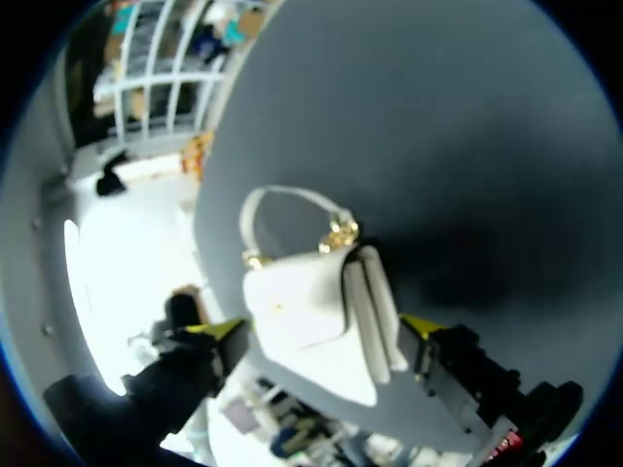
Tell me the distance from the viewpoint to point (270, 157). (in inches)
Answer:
Its depth is about 9.2 inches.
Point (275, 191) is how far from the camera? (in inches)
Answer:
Estimated at 9.5 inches.
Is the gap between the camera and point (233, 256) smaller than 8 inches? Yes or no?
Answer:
no
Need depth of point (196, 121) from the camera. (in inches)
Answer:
Roughly 100.5 inches.
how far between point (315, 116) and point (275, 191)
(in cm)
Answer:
Best guess: 10.5 centimetres.
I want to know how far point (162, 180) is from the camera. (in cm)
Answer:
Somewhere near 226.4 centimetres.
